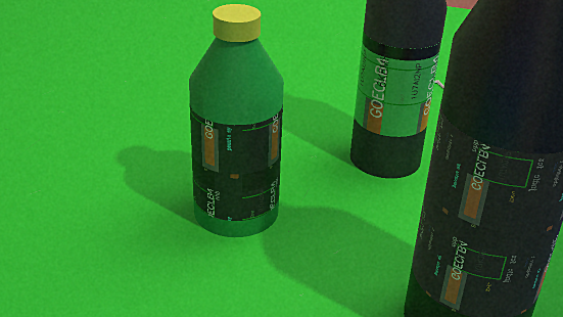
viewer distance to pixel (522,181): 333 mm
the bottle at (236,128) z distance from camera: 447 mm
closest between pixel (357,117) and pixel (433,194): pixel (433,194)
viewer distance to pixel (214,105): 442 mm
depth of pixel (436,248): 381 mm
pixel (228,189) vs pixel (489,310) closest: pixel (489,310)
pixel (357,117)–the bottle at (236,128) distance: 142 mm
